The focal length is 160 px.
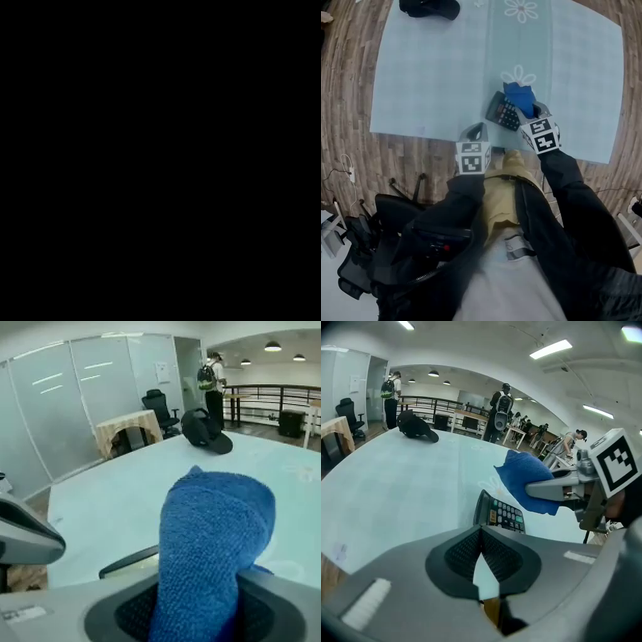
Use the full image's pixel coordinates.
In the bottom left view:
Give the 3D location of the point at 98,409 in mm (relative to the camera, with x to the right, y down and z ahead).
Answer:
(-1167, -1306, 2792)

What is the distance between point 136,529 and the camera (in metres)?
0.29

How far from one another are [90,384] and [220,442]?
9.849 feet

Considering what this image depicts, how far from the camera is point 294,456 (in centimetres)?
37.4

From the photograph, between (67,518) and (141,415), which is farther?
(141,415)

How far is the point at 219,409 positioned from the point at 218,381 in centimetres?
52.5

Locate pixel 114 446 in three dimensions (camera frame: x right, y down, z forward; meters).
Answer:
(-0.836, -0.633, 2.853)

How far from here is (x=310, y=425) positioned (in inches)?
59.25

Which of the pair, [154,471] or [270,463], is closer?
[270,463]

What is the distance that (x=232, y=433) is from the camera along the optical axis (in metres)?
0.65

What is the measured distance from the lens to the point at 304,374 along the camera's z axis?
3.01 metres

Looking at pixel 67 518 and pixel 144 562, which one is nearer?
pixel 144 562

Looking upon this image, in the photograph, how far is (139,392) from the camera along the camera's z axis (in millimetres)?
3018

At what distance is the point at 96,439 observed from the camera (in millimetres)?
2952

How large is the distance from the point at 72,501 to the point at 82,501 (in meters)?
0.04

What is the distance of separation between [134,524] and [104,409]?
3.07 m

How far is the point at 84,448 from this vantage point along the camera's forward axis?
2.91 meters

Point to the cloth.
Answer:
[209, 543]

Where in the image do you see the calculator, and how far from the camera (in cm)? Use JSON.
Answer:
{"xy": [129, 561], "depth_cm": 18.1}
